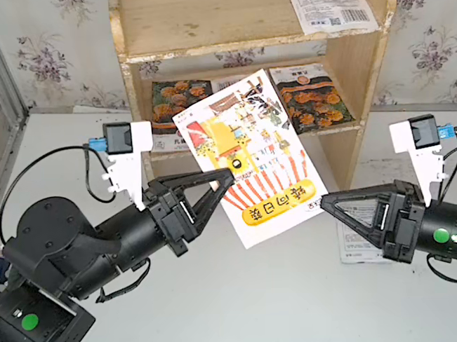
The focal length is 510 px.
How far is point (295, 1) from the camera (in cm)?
78.0
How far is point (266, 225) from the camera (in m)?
0.577
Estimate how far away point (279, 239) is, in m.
0.579
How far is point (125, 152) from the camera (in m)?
0.518
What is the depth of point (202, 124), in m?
0.564
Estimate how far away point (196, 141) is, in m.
0.565
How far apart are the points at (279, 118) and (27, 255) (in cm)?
28.3
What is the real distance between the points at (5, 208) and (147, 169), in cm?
46.1
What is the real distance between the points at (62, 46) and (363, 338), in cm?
85.7
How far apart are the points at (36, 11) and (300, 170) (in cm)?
76.8
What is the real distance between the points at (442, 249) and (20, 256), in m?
0.402
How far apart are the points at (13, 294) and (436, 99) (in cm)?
107.6
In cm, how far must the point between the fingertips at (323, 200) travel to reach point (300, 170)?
4.2
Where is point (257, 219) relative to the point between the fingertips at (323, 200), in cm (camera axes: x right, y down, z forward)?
-7.3, 2.1, 0.7
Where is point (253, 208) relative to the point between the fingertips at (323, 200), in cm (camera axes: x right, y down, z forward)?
-7.8, 0.9, 0.6
